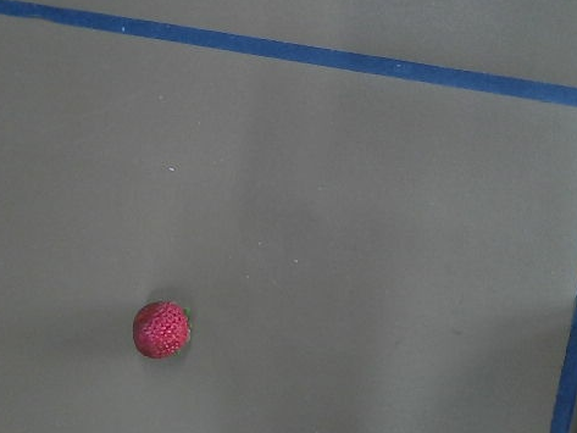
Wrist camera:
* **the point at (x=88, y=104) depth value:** 341 mm
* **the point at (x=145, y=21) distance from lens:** 338 mm
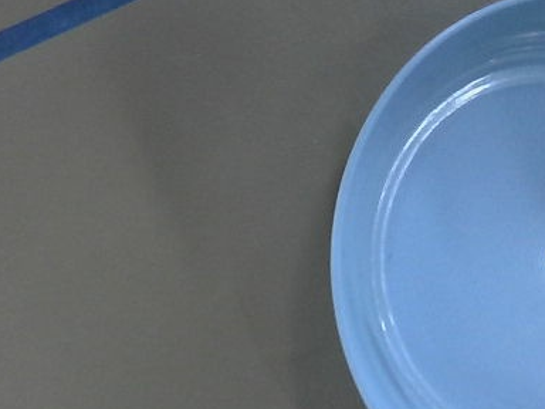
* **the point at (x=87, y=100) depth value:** 238 mm
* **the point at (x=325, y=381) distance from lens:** 250 mm
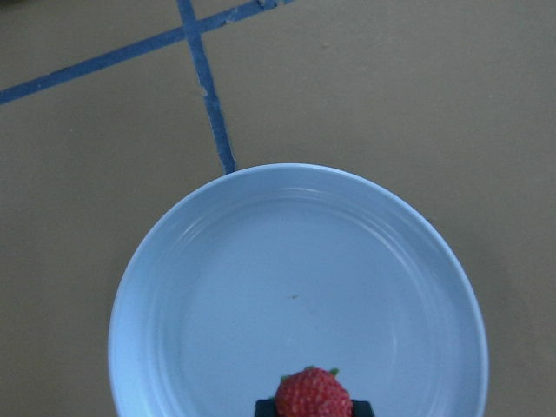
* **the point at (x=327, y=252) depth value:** 238 mm
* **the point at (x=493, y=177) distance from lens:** 235 mm
